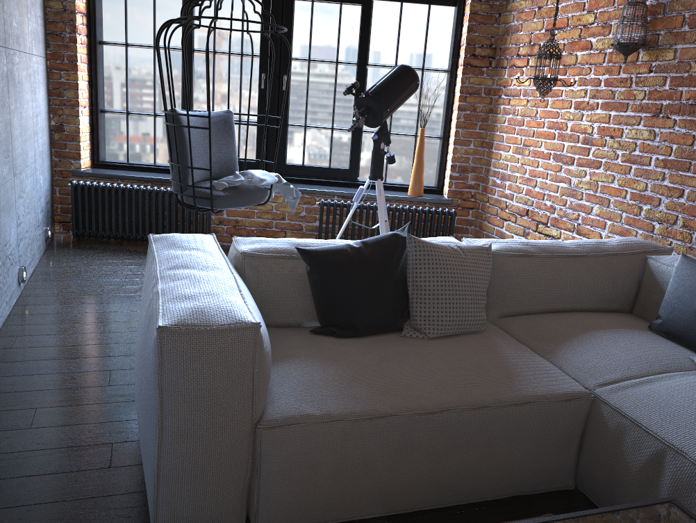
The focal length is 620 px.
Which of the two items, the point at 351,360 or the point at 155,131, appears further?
the point at 155,131

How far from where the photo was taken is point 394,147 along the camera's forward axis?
42.0 metres

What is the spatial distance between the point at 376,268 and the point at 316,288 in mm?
232

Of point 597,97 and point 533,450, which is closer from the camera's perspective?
point 533,450

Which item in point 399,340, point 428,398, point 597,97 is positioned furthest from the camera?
point 597,97

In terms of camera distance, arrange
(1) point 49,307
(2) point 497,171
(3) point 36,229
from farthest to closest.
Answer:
1. (2) point 497,171
2. (3) point 36,229
3. (1) point 49,307

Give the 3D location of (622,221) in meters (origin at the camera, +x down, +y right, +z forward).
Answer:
(-0.22, 1.53, 3.44)

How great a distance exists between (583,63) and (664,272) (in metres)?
1.60

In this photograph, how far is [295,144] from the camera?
138 feet

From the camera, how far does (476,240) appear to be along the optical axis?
2.80 m

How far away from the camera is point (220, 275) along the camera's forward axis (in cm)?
197

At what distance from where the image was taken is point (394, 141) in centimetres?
4191

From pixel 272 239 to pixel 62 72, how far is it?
318 cm

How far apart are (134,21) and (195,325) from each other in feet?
137

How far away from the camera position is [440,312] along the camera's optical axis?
2256mm

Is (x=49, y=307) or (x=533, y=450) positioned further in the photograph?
(x=49, y=307)

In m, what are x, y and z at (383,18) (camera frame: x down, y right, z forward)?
(-15.74, 2.32, 40.01)

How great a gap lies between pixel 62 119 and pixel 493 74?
10.9ft

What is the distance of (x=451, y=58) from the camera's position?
486cm

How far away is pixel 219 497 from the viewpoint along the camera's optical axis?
1661mm

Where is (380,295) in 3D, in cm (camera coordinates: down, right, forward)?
(13, 12, 224)

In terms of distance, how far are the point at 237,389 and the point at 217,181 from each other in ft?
6.66

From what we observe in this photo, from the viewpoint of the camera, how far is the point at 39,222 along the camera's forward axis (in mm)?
4184
